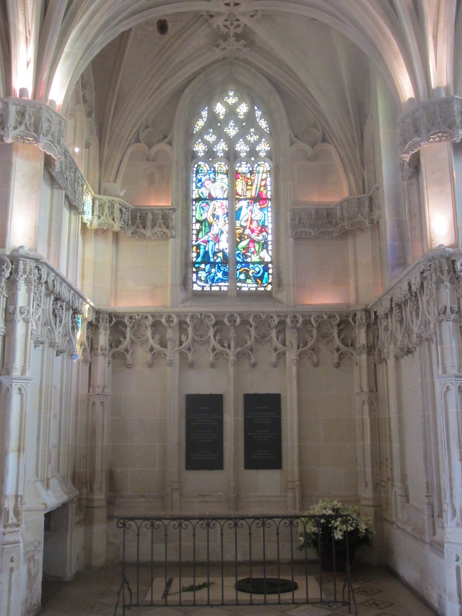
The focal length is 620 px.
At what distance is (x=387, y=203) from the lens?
10.4 meters

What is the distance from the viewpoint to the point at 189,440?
11227 millimetres

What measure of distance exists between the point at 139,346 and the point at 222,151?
4.37 meters

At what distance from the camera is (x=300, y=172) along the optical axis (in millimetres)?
12406

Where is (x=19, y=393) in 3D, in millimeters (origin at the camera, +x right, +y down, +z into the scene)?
(-2562, 1029, 7480)

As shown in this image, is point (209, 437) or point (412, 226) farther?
point (209, 437)

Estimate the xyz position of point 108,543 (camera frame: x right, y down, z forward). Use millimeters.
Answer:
(-2099, 4051, 10641)

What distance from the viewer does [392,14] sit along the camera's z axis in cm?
888

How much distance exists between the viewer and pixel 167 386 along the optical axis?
11.4 meters

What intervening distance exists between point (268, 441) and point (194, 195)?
16.7 ft

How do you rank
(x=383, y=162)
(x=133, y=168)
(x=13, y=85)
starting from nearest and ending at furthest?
1. (x=13, y=85)
2. (x=383, y=162)
3. (x=133, y=168)

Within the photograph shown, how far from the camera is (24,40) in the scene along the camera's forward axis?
26.9 feet

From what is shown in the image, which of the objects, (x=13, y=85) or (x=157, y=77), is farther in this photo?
(x=157, y=77)

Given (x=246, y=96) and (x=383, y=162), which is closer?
(x=383, y=162)

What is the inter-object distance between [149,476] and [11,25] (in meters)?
7.51

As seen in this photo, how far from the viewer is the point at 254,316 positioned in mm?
11492

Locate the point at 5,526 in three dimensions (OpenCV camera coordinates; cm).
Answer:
(-259, 251, 710)

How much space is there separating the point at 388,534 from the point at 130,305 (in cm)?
610

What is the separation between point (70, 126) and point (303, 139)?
462 cm

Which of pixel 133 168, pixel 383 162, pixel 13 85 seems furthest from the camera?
pixel 133 168

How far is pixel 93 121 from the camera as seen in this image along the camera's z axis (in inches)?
461

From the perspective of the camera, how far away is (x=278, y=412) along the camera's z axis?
11359 mm

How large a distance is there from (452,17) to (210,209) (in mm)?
5740
